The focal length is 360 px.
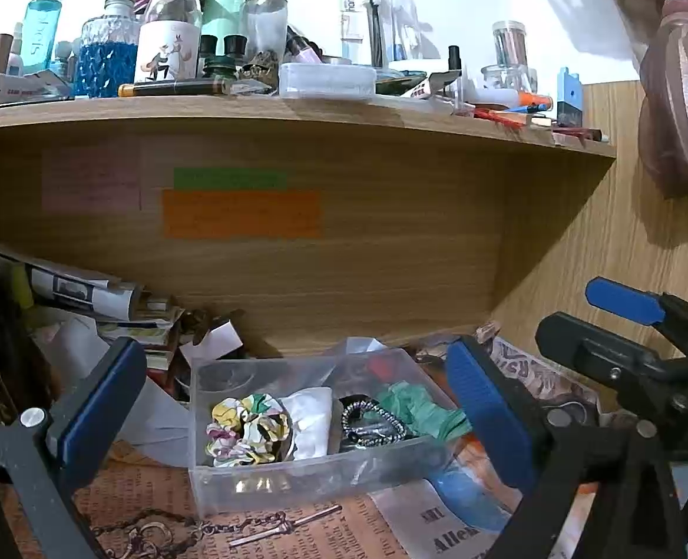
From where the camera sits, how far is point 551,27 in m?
0.410

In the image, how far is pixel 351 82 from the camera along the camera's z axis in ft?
0.697

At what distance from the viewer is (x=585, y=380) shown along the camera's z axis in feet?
1.336

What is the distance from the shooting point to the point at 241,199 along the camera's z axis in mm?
433

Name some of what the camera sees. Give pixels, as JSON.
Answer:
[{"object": "clear bin", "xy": [297, 482]}]

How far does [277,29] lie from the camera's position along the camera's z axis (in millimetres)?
291

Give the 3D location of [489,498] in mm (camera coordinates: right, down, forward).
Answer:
(152, 221, 294)

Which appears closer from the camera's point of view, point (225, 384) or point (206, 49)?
point (206, 49)

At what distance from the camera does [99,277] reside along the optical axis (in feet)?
1.005

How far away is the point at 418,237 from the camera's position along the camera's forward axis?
1.732 ft

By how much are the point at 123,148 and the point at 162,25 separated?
22.2cm

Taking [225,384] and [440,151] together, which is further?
[440,151]

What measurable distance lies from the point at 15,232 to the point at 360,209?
489 millimetres

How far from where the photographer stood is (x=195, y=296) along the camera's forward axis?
0.454 m

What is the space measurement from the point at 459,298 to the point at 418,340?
97mm

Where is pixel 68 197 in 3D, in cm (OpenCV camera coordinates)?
(-35.0, -9.7, 35.4)

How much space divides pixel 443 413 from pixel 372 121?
257mm
